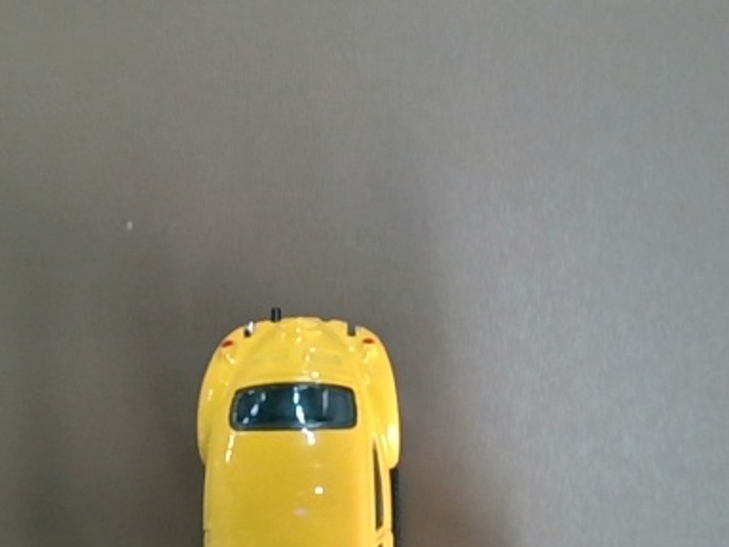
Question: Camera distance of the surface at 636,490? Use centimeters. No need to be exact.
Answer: 17 cm

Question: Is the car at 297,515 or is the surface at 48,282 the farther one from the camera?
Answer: the surface at 48,282

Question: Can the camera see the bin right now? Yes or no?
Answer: no

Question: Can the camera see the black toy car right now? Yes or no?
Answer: no

